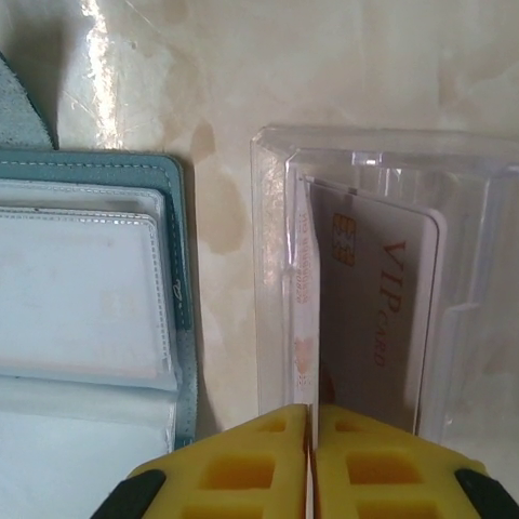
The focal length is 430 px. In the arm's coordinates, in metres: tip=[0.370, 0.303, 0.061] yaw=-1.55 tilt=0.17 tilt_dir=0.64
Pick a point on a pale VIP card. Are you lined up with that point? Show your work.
Pale VIP card: pixel (380, 248)
Where the gripper would land: (317, 382)
Offset right in the image: about 0.013 m
Offset up in the image: about 0.039 m
Image right, in the arm's axes = (cos(yaw), sin(yaw)) = (cos(-1.55), sin(-1.55)) = (0.021, -1.000)
Image up, in the arm's axes = (-sin(yaw), cos(yaw)) = (1.000, 0.021)
Move = offset right * image right + offset up * image up = 0.013 * (0.021, -1.000) + 0.039 * (1.000, 0.021) = (0.039, -0.012) m
New position = tip + move = (0.370, 0.303) + (0.039, -0.012) = (0.409, 0.291) m
Length of the move = sqrt(0.039^2 + (-0.012)^2) = 0.041 m
Lined up (within 0.02 m)? 0.041 >= 0.02, so no
